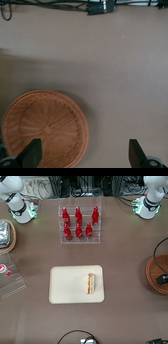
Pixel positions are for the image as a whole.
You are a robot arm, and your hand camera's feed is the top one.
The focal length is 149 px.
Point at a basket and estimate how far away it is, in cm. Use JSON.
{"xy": [45, 130], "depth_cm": 52.7}
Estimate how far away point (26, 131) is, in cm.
53.3
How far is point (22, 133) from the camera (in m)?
0.535
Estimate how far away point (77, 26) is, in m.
0.500
